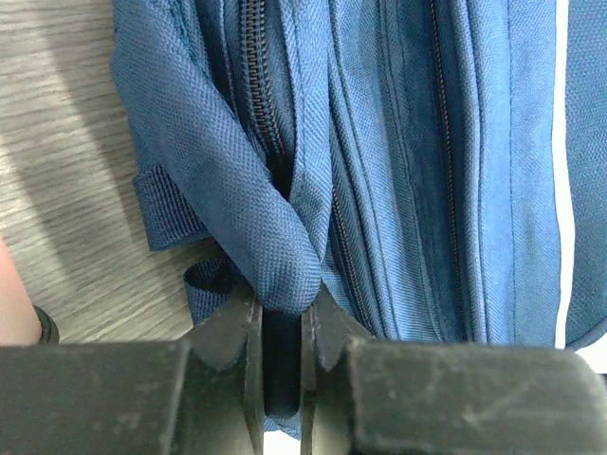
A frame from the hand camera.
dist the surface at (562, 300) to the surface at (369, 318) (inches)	3.6
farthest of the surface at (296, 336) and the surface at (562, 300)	surface at (562, 300)
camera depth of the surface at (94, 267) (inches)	5.4
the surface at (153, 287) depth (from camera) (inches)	5.9
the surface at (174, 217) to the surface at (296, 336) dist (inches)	1.8
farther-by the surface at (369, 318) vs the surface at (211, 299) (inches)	0.8
